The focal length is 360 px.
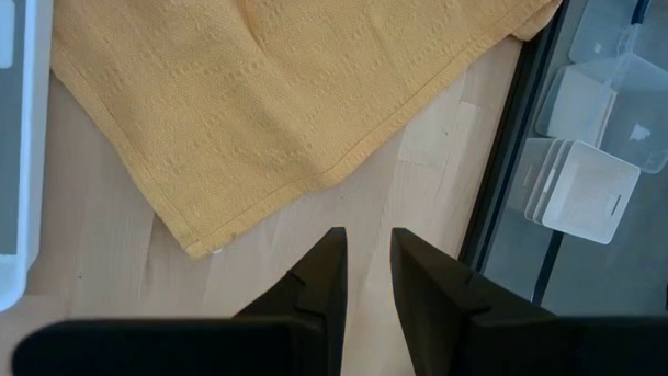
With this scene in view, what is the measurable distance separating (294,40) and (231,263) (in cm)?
18.6

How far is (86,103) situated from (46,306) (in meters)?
0.153

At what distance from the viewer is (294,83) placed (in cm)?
27.0

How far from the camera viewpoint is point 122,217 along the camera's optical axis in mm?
263

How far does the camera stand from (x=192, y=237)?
0.273 meters

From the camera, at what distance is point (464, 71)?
1.060ft

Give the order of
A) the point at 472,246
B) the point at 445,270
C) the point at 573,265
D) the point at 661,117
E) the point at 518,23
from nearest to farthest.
the point at 445,270 < the point at 518,23 < the point at 472,246 < the point at 661,117 < the point at 573,265

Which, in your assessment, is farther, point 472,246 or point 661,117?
point 661,117

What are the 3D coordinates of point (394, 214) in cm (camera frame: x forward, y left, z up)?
(33.5, -5.7, -2.5)

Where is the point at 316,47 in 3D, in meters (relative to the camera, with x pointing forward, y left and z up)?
(0.273, 0.013, 0.108)

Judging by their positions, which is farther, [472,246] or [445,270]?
[472,246]

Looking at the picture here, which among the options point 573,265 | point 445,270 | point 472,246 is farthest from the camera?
point 573,265

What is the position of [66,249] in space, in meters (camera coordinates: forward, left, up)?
(0.256, 0.194, -0.045)

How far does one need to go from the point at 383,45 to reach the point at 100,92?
0.210 meters

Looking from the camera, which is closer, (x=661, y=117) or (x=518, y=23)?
(x=518, y=23)

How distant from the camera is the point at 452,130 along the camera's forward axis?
333 millimetres

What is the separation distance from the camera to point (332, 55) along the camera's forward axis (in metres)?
0.278

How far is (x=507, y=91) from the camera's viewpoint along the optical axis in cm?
34.2

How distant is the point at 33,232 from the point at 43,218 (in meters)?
0.027

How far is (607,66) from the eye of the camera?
1282 millimetres

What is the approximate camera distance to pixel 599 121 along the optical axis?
148.2 cm

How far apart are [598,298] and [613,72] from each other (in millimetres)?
1200

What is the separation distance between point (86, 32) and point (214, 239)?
0.164 meters
